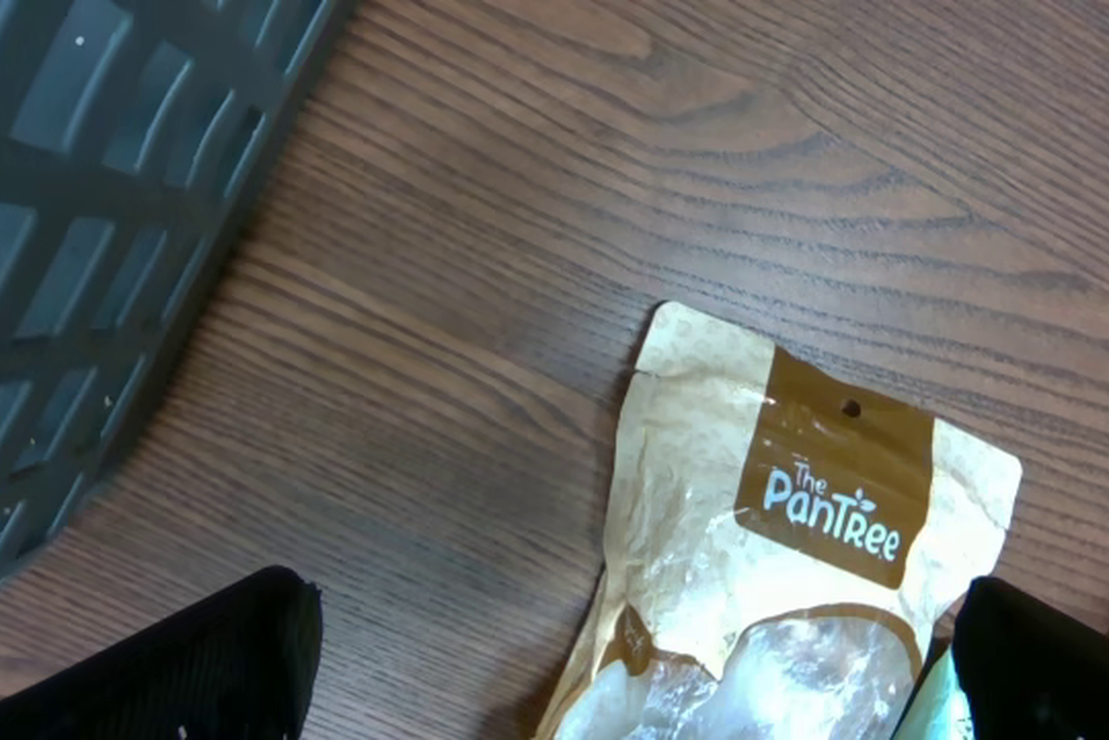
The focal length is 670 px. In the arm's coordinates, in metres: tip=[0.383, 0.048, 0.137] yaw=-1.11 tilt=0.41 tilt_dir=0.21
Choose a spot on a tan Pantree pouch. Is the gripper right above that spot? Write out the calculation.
Tan Pantree pouch: pixel (812, 504)
Spot straight below the gripper: (581, 442)
Gap right in the image ≈ 0.073 m
Gap up in the image ≈ -0.015 m
Image right, in the arm's axes = (cos(yaw), sin(yaw)) = (cos(-1.11), sin(-1.11)) = (0.445, -0.896)
Image up, in the arm's axes = (-sin(yaw), cos(yaw)) = (0.896, 0.445)
Move = gap right * image right + gap up * image up = 0.073 * (0.445, -0.896) + (-0.015) * (0.896, 0.445) = (0.019, -0.072) m
Target = tip + move = (0.383, 0.048) + (0.019, -0.072) = (0.402, -0.024) m
Length of the move = sqrt(0.019^2 + (-0.072)^2) = 0.074 m
Lined up (within 0.02 m)? 0.074 >= 0.02, so no
